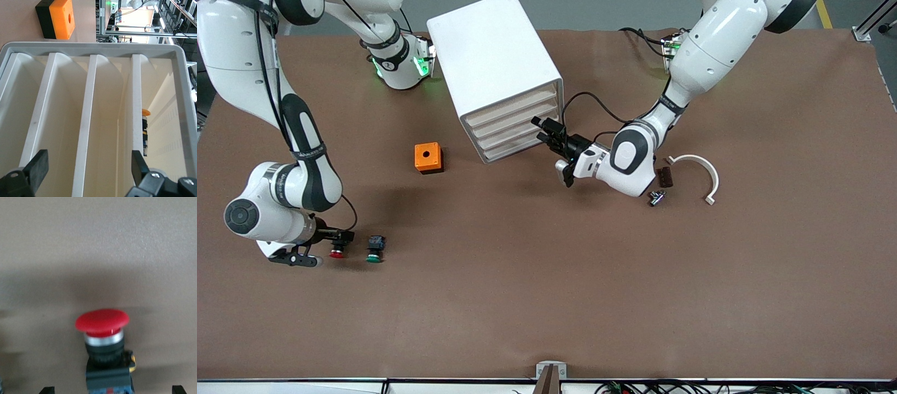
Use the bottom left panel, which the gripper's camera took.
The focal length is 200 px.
Q1. The red button at pixel (103, 347): how far above or below the gripper axis, as the wrist camera sees it?
A1. About 0.038 m up.

Q2. Sideways, where's the red button at pixel (103, 347) compared to the fingertips?
A2. Close to 0.007 m left.

Q3. Work out how far the red button at pixel (103, 347) is from the camera's viewpoint.
A3. Its depth is about 0.149 m.

